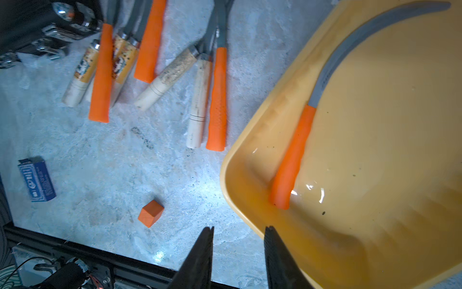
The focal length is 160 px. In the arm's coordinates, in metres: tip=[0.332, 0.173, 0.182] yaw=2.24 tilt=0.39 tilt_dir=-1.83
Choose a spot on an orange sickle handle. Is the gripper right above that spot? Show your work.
Orange sickle handle: pixel (98, 114)
Going straight down, the gripper lands at: (261, 160)
Error right in the image ≈ -0.254 m
Error up in the image ≈ 0.064 m
Image right, in the arm's axes = (cos(yaw), sin(yaw)) = (cos(2.24), sin(2.24)) = (-0.620, 0.784)
Image up, in the arm's axes = (-sin(yaw), cos(yaw)) = (-0.784, -0.620)
Move = error right * image right + error up * image up = -0.254 * (-0.620, 0.784) + 0.064 * (-0.784, -0.620) = (0.107, -0.239) m
Target = tip + move = (0.332, 0.173) + (0.107, -0.239) = (0.439, -0.066) m
Length of the move = sqrt(0.107^2 + (-0.239)^2) = 0.262 m
Lined up (within 0.02 m)? 0.262 >= 0.02, so no
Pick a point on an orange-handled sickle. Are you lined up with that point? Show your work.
Orange-handled sickle: pixel (145, 74)
Going straight down, the gripper lands at: (261, 160)
Error right in the image ≈ -0.190 m
Error up in the image ≈ 0.125 m
Image right, in the arm's axes = (cos(yaw), sin(yaw)) = (cos(2.24), sin(2.24)) = (-0.620, 0.784)
Image up, in the arm's axes = (-sin(yaw), cos(yaw)) = (-0.784, -0.620)
Move = error right * image right + error up * image up = -0.190 * (-0.620, 0.784) + 0.125 * (-0.784, -0.620) = (0.020, -0.226) m
Target = tip + move = (0.332, 0.173) + (0.020, -0.226) = (0.352, -0.053) m
Length of the move = sqrt(0.020^2 + (-0.226)^2) = 0.227 m
Lined up (within 0.02 m)? 0.227 >= 0.02, so no
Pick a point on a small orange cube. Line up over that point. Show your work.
Small orange cube: pixel (151, 211)
Going straight down, the gripper lands at: (261, 160)
Error right in the image ≈ -0.204 m
Error up in the image ≈ -0.104 m
Image right, in the arm's axes = (cos(yaw), sin(yaw)) = (cos(2.24), sin(2.24)) = (-0.620, 0.784)
Image up, in the arm's axes = (-sin(yaw), cos(yaw)) = (-0.784, -0.620)
Move = error right * image right + error up * image up = -0.204 * (-0.620, 0.784) + (-0.104) * (-0.784, -0.620) = (0.208, -0.095) m
Target = tip + move = (0.332, 0.173) + (0.208, -0.095) = (0.540, 0.078) m
Length of the move = sqrt(0.208^2 + (-0.095)^2) = 0.229 m
Lined up before the move (within 0.02 m)? 0.229 >= 0.02, so no
